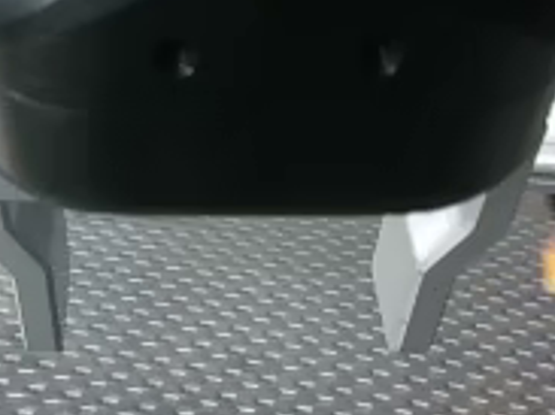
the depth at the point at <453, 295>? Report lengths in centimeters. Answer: 59.1
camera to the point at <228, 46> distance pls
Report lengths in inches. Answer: 3.1
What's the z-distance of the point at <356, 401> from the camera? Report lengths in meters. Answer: 0.492
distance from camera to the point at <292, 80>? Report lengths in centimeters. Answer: 8.2
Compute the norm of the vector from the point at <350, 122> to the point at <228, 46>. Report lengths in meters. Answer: 0.014
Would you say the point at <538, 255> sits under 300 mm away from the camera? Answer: no
